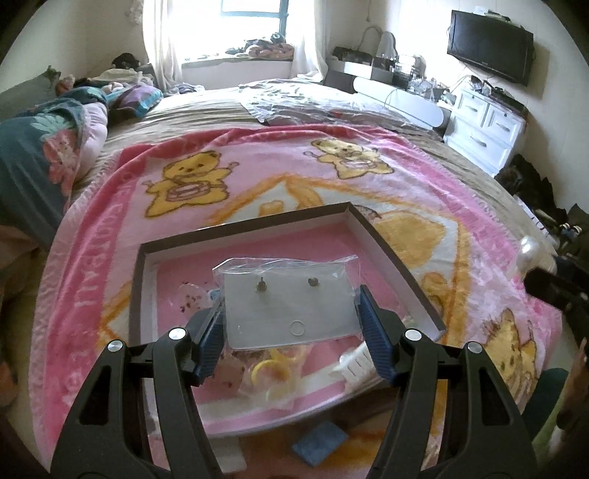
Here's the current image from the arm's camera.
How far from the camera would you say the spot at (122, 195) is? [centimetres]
37.0 cm.

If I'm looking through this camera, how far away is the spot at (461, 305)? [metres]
0.248 m.

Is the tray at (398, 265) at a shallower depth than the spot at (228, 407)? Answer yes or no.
No.

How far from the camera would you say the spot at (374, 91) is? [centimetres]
174.7 cm.

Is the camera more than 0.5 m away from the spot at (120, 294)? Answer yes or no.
No.

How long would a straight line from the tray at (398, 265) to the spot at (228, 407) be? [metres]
0.243 m.

